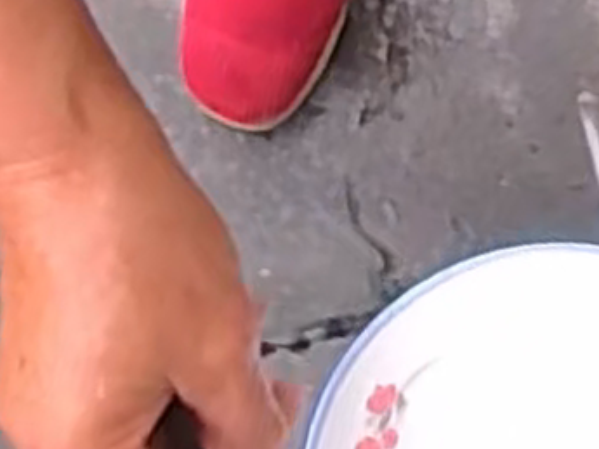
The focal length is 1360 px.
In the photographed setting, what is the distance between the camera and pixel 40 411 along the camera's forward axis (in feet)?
1.11

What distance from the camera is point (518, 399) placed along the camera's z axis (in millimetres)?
477

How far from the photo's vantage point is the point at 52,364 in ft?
1.10

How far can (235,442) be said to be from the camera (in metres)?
0.36

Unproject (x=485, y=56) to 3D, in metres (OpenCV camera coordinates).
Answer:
(0.125, -0.113, 0.913)

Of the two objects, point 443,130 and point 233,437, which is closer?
point 233,437

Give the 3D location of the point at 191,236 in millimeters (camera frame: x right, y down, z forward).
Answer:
(-27, 3, 340)

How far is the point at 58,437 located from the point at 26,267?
42 mm

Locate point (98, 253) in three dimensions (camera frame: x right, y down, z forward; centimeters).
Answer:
(-4.8, 0.7, 32.9)

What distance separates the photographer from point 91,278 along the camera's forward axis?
329mm

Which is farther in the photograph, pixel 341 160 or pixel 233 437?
pixel 341 160

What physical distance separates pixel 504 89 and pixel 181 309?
599mm

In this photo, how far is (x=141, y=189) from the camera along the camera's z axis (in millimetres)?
334

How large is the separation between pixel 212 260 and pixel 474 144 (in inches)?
22.37

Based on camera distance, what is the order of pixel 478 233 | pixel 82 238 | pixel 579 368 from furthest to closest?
pixel 478 233 → pixel 579 368 → pixel 82 238

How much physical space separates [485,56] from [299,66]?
12.8 cm

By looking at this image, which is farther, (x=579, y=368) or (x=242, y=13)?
(x=242, y=13)

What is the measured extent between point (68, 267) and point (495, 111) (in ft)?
1.97

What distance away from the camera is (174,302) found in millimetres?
335

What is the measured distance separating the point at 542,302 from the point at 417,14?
49.8cm

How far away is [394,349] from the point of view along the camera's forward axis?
0.47 m

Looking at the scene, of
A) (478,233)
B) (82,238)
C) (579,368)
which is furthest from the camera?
(478,233)

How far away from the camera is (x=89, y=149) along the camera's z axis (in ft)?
1.07
